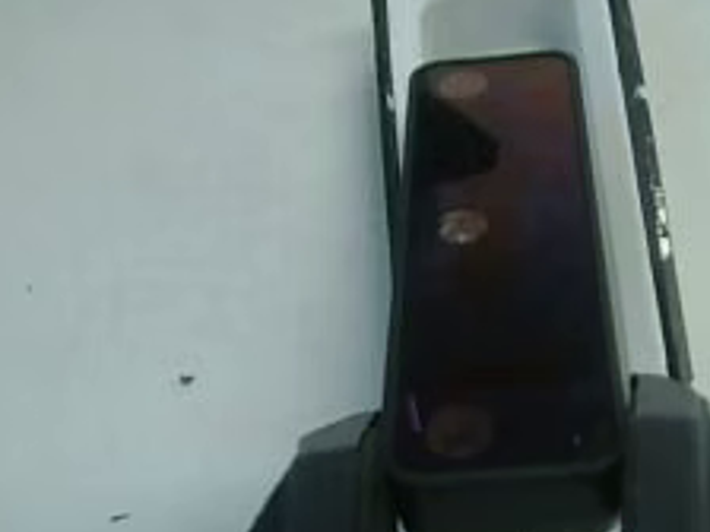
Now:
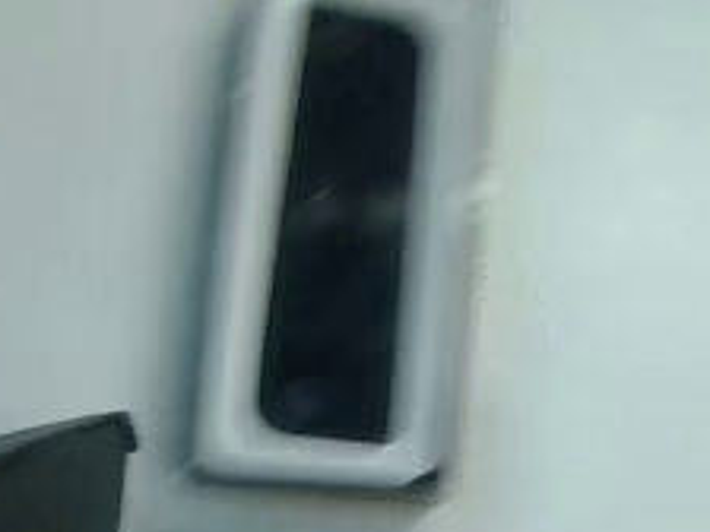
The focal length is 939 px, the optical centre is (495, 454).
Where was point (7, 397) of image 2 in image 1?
[231, 499]
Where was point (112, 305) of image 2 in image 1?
[306, 390]
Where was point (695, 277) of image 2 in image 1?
out of view
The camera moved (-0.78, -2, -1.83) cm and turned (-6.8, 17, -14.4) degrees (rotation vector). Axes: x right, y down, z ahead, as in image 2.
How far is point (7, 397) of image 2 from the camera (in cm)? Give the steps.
In image 1: (231, 499)
Lens distortion: small
With the camera's turn undone = (231, 499) rotated by (6.8, -17, 14.4) degrees = (-96, 270)
Disparity in y = 270 - 397 = -127 px
Pixels from centre = 270 - 454 = -184 px
Depth = (focal length * move down - pixels from centre * move ahead) / disparity = (939 * (-2) - (-184) * (-1.83)) / (-127) = (-1878 - 336.72) / (-127) = -2214.72 / (-127) = 17.4 cm
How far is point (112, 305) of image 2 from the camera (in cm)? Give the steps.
In image 1: (306, 390)
Lens distortion: small
With the camera's turn undone = (306, 390) rotated by (6.8, -17, 14.4) degrees = (25, 174)
Disparity in y = 174 - 305 = -131 px
Pixels from centre = 174 - 454 = -280 px
Depth = (focal length * move down - pixels from centre * move ahead) / disparity = (939 * (-2) - (-280) * (-1.83)) / (-131) = (-1878 - 512.4) / (-131) = -2390.4 / (-131) = 18.2 cm
